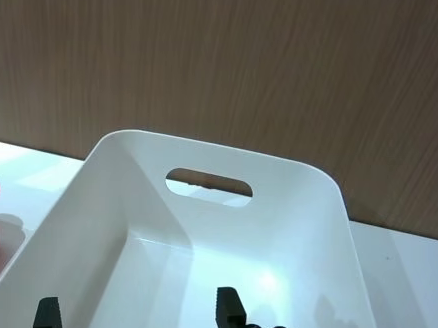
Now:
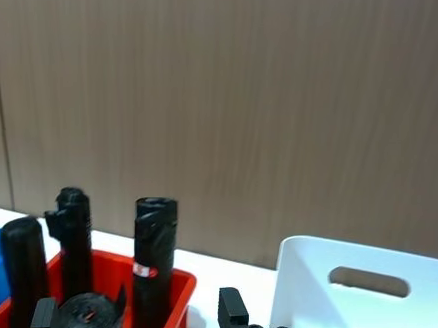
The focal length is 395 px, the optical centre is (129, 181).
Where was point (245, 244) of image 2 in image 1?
[96, 139]
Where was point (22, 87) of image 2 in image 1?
out of view
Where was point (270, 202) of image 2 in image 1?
[120, 87]
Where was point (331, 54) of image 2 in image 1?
out of view
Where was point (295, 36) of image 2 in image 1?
out of view
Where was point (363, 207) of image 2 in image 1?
[224, 94]
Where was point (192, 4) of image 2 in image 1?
out of view
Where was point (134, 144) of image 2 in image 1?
out of view
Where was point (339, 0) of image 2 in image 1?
out of view
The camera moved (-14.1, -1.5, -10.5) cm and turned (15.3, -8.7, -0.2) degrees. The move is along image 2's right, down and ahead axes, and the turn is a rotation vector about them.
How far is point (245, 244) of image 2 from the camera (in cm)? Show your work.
In image 1: (96, 139)
Lens distortion: small
Without the rotation = (96, 139) rotated by (-15.3, 8.7, 0.2) degrees = (156, 245)
Disparity in x = 156 - 245 = -89 px
Pixels from centre = 156 - 129 = 27 px
Depth = (focal length * move right - pixels from centre * move ahead) / disparity = (395 * (-14.1) - 27 * (-10.5)) / (-89) = (-5569.5 - (-283.5)) / (-89) = -5286 / (-89) = 59.4 cm
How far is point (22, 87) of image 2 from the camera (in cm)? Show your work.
In image 1: out of view, so can't triangulate
Depth ~ 66.0 cm
